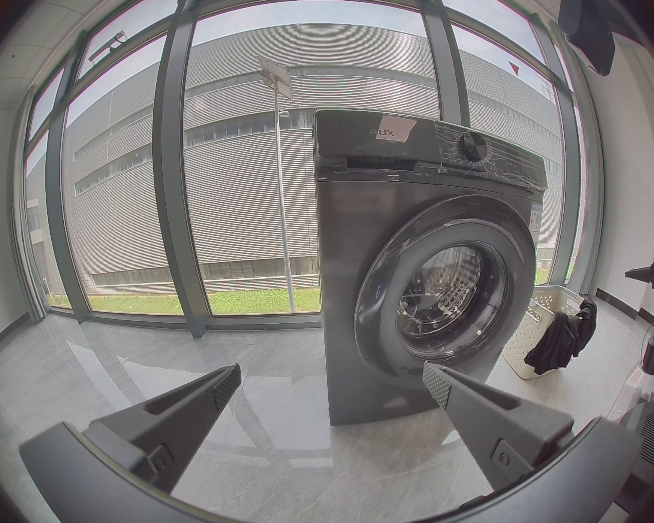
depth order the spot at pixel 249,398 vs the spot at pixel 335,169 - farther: The spot at pixel 249,398
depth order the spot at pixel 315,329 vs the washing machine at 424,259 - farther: The spot at pixel 315,329
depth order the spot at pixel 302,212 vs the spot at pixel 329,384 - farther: The spot at pixel 302,212
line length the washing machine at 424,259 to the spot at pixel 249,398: 31in
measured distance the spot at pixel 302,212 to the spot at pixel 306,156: 11in
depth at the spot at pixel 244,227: 38in
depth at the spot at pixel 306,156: 35in
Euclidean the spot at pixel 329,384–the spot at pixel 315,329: 25in
